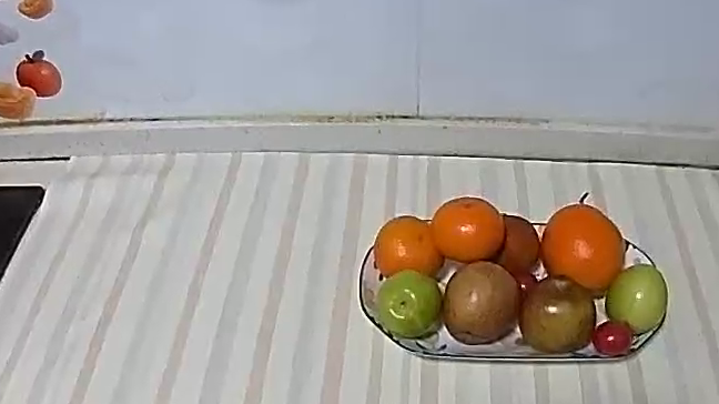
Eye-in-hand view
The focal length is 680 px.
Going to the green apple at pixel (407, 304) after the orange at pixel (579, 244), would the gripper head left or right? left
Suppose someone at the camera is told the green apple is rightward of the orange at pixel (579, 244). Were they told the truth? no
